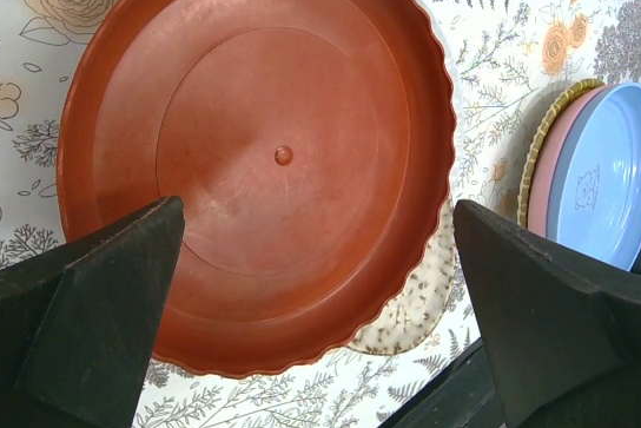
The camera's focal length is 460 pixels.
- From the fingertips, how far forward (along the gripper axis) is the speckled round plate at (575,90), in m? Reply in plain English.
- Measured along the approach axis, the fingertips are short of the speckled round plate at (575,90) by 0.202 metres.
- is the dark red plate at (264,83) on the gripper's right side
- no
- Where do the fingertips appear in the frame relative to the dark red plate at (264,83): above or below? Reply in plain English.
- In the frame, the fingertips are below the dark red plate at (264,83).
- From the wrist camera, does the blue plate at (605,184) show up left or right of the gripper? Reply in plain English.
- With the gripper as reference, the blue plate at (605,184) sits to the right.
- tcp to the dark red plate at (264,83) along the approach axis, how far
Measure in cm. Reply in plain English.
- Looking down the gripper's axis, the fingertips are behind the dark red plate at (264,83) by 5.9 centimetres.
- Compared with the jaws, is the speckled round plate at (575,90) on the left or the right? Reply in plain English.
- The side of the gripper that the speckled round plate at (575,90) is on is the right.
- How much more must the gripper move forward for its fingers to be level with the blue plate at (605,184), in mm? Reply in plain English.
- Projected onto the approach axis, the distance from the fingertips to the blue plate at (605,184) comes to 173 millimetres.
